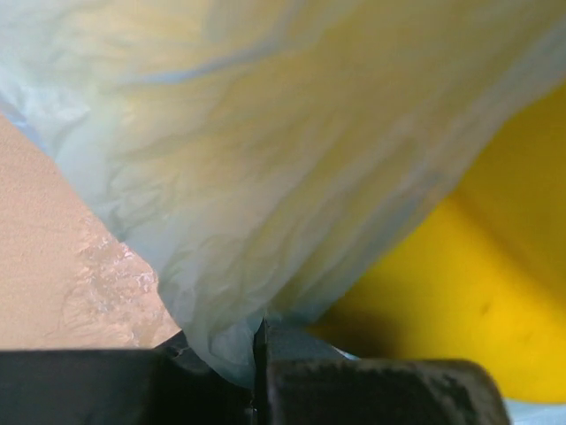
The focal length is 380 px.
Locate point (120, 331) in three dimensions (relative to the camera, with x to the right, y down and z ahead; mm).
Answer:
(-127, 93, 293)

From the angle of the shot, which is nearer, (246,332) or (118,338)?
(246,332)

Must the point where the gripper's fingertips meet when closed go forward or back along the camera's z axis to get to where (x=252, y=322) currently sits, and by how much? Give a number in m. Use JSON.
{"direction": "back", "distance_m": 0.056}

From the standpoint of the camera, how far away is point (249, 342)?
8.1cm

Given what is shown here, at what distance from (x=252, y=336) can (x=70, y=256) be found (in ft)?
0.786

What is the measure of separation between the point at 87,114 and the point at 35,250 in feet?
0.379

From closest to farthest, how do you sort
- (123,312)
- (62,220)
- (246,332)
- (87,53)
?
(246,332) < (87,53) < (62,220) < (123,312)

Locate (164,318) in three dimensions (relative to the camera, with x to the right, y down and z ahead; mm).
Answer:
(-91, 81, 289)

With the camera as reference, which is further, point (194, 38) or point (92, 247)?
point (92, 247)

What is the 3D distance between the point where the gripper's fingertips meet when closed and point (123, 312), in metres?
0.187

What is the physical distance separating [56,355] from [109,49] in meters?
0.234

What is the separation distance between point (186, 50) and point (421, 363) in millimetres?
235

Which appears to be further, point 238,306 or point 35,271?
point 35,271

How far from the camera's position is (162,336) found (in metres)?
0.294

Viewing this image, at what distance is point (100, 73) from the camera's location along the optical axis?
8.80 inches

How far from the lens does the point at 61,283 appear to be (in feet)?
0.920

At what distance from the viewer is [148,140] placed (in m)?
0.220

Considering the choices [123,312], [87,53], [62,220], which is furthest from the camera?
[123,312]

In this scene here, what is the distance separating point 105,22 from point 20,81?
6.5 cm

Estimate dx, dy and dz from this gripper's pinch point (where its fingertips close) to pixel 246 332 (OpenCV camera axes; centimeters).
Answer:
(0.1, 0.2, -6.2)

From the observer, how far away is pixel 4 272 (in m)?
0.278

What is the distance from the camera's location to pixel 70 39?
0.218m

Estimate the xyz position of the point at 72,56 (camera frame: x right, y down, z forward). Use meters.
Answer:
(-0.123, -0.092, 0.221)

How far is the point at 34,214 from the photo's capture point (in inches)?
10.37

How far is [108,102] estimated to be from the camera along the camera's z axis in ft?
0.735

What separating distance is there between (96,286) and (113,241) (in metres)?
0.041

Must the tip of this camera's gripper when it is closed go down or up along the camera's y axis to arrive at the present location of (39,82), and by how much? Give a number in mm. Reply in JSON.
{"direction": "up", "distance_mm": 104}
